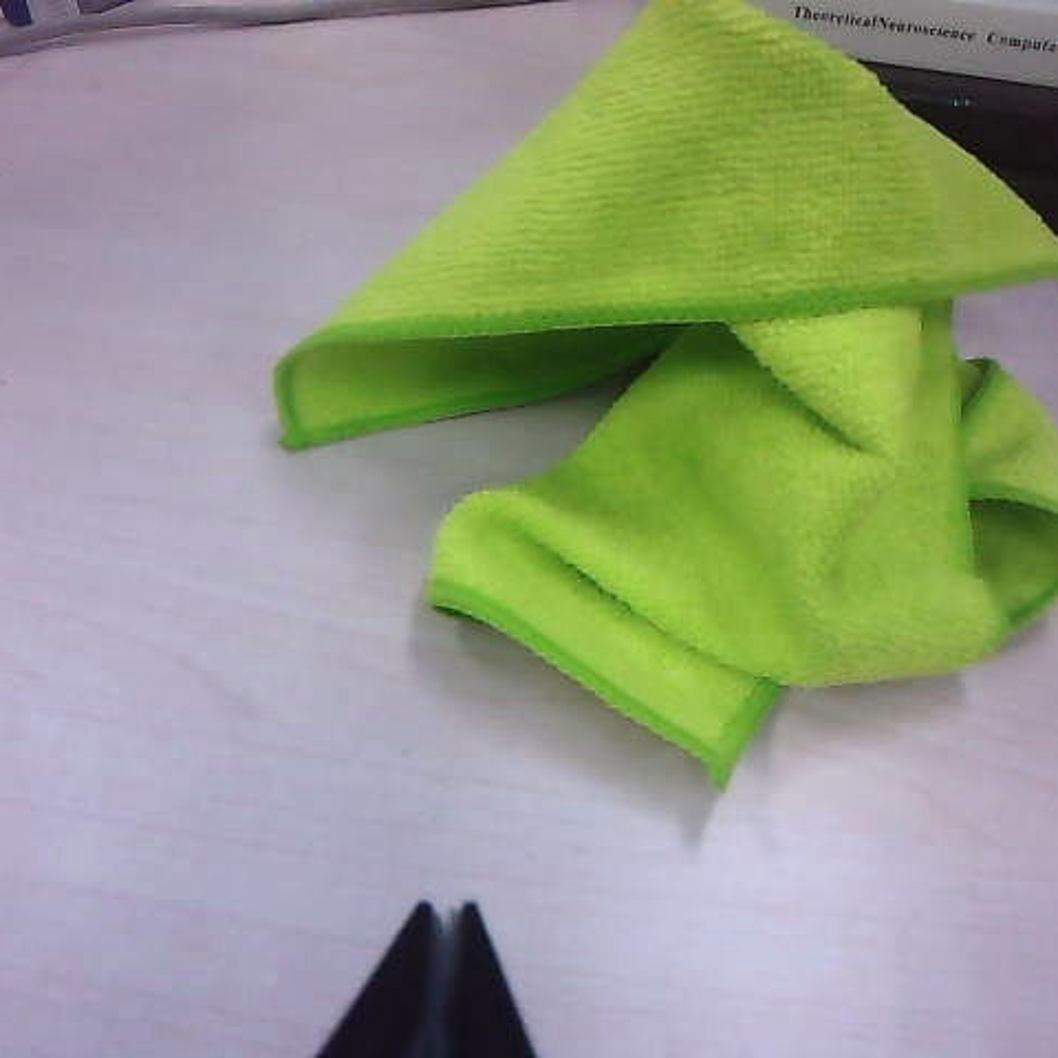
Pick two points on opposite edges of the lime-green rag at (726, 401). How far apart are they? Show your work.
Actual size ≈ 14.5 cm
Opposite edges: (498, 166), (976, 658)
Size in pixels = √((976 − 498)² + (658 − 166)²) = 686 px
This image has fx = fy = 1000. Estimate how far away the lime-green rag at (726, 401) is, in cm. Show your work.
Distance = focal length × actual size ÷ size in pixels = 1000 × 14.5 ÷ 686 = 21.1 cm
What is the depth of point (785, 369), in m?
0.200
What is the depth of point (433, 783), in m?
0.202
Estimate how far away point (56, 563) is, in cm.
23.7
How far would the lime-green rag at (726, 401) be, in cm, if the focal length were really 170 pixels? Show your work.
Distance = focal length × actual size ÷ size in pixels = 170 × 14.5 ÷ 686 = 3.6 cm
